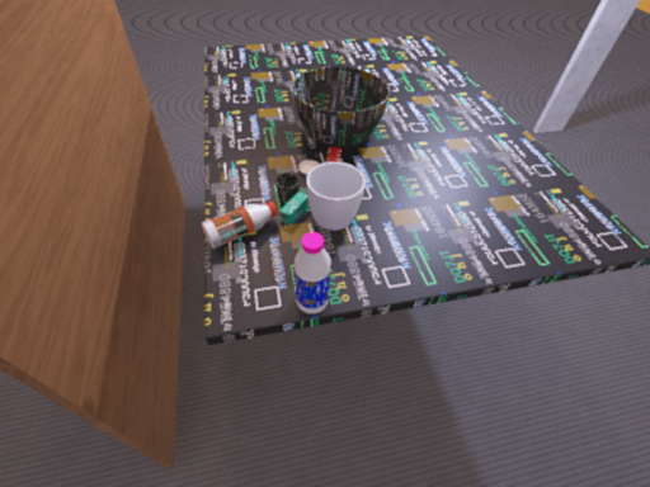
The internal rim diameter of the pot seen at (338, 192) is 10.5 centimeters.
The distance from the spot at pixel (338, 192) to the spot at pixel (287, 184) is 12.1 centimeters.
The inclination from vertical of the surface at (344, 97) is 20 deg.
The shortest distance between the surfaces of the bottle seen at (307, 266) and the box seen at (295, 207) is 15.5 centimeters.
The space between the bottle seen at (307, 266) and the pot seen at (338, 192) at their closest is 12.8 centimeters.
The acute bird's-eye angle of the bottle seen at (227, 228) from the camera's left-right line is 34 deg.
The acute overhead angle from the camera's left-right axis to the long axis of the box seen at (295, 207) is 58 deg.
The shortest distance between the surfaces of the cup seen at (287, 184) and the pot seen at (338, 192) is 4.2 centimeters.
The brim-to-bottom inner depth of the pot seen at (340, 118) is 11.5 centimeters.
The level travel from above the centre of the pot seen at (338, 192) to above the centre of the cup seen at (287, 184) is 11.8 centimeters.
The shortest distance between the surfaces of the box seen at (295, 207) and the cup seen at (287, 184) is 1.0 centimeters.
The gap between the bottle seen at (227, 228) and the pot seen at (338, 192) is 6.6 centimeters.
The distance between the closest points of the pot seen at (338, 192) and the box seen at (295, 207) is 1.1 centimeters.
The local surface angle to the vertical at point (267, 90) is 90 deg.
